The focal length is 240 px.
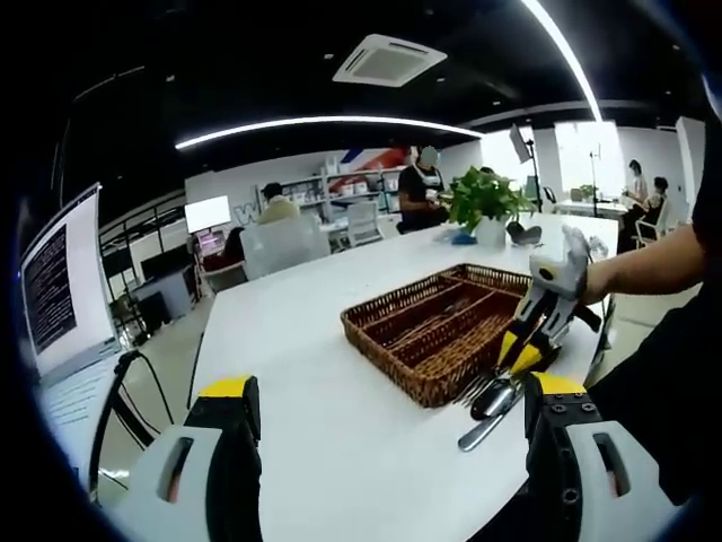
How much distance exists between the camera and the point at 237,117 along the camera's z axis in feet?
7.717

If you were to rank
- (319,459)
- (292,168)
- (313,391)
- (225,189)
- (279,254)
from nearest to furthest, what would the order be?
(319,459) < (313,391) < (279,254) < (225,189) < (292,168)

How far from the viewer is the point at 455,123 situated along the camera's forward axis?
4.135 meters

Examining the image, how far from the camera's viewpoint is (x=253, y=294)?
74.8cm

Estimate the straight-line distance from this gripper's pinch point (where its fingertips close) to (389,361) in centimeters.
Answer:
17.7

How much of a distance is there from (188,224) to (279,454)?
301.2 cm

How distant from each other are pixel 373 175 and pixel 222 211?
2.944 meters

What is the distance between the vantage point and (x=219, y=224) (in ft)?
7.960

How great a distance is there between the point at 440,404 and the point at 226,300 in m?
0.794

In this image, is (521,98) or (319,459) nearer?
(319,459)

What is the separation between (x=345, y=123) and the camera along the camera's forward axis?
3.655m

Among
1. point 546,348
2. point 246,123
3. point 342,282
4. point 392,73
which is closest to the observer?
point 546,348

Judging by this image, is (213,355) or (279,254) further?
(279,254)

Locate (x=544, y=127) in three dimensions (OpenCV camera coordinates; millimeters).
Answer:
(3271, -3024, 3241)

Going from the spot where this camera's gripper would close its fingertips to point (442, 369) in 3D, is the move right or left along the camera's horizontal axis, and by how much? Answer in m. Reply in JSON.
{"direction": "right", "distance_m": 0.086}

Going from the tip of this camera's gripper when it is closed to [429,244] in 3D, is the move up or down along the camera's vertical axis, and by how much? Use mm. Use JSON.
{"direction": "up", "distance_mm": 196}

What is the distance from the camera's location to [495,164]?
413.4 centimetres

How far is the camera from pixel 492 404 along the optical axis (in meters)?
0.231

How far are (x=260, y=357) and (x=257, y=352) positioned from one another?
20 millimetres

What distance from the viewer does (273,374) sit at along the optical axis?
1.092 feet

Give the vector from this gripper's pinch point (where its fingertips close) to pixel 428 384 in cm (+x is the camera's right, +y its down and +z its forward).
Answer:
(5.3, 6.6, 11.4)

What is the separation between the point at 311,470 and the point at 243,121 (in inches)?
154.98

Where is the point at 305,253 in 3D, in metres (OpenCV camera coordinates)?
(-0.418, -0.131, 1.254)

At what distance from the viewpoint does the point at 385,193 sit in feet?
13.909

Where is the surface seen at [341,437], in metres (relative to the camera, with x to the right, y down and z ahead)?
(-0.046, 0.180, 0.223)

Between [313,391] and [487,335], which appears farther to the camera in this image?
[487,335]

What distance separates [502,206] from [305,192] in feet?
13.303
